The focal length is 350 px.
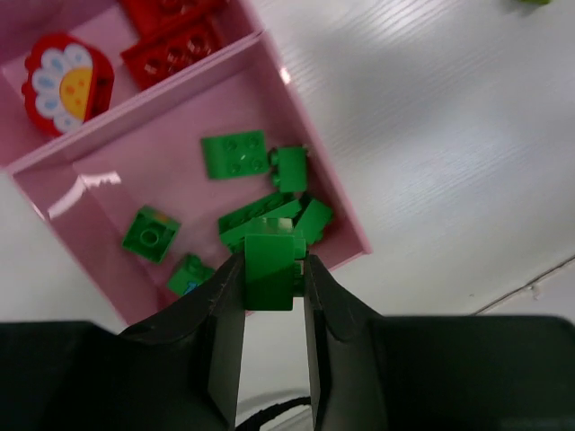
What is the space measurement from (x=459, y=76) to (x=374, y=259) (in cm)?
16.8

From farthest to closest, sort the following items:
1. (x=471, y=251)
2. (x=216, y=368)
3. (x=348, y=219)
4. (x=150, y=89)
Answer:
(x=471, y=251), (x=348, y=219), (x=150, y=89), (x=216, y=368)

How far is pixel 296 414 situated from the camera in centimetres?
34.4

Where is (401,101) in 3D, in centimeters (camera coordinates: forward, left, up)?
(28.2, -8.9, 9.2)

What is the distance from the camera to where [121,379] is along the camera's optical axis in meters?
0.04

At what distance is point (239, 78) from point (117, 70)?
86mm

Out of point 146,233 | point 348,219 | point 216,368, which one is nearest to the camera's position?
point 216,368

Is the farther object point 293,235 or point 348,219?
point 348,219

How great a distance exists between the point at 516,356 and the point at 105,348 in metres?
0.04

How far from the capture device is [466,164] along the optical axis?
0.994ft

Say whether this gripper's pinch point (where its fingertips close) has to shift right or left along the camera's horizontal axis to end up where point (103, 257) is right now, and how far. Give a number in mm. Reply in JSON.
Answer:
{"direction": "left", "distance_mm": 120}

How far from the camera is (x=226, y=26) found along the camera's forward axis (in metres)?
0.23

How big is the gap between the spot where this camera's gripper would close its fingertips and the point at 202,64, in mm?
119

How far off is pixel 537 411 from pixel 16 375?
0.145 ft

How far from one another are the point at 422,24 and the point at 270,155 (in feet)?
0.51

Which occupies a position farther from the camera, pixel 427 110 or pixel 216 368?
pixel 427 110

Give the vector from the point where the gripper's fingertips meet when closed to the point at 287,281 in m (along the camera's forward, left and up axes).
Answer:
(-0.010, -0.005, -0.007)

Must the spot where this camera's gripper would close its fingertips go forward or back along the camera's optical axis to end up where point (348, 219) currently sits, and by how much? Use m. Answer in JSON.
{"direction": "forward", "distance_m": 0.082}

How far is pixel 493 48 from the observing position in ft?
0.92

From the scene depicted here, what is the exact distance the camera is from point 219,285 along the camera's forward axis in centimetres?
10.3

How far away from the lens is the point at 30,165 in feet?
0.64

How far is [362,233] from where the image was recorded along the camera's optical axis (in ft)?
0.74

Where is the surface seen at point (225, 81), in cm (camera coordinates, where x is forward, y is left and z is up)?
(25.8, 4.8, 9.9)

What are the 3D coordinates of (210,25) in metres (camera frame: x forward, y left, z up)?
(0.232, 0.053, 0.126)

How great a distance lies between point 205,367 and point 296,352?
10.91 inches

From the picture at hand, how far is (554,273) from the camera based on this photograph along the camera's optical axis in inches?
13.20
